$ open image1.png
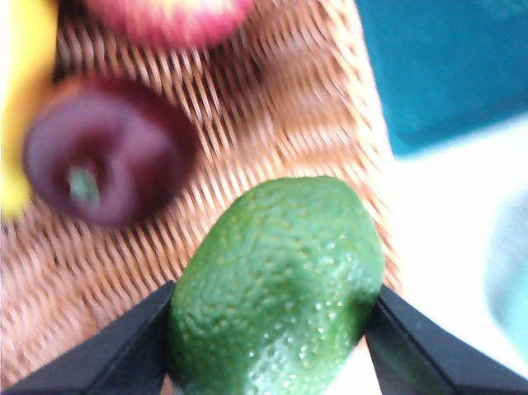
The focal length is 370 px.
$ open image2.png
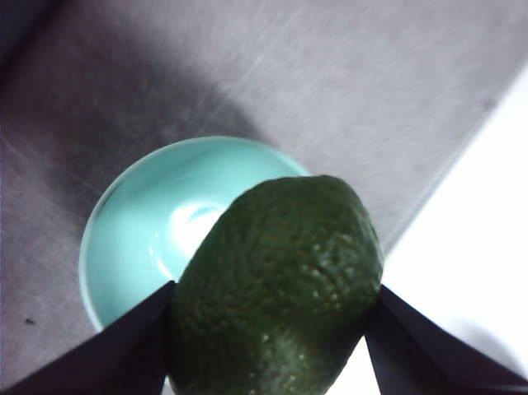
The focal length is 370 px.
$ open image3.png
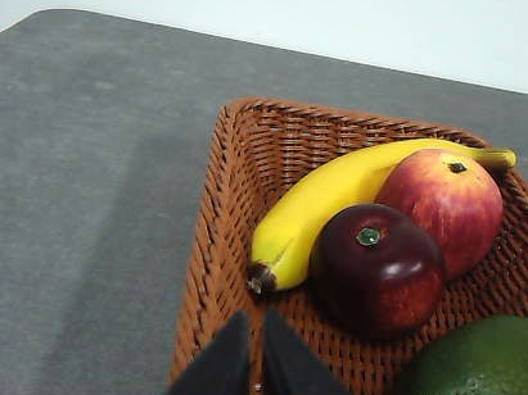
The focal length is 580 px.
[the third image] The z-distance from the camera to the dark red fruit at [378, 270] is 264 millimeters.
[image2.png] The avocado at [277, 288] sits 84 millimeters from the camera.
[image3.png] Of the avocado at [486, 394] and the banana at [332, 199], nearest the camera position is the avocado.
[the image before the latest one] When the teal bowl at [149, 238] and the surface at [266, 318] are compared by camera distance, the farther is the teal bowl at [149, 238].
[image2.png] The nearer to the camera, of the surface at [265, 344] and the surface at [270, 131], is the surface at [265, 344].
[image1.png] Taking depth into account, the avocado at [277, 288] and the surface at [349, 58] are 109 millimeters apart.
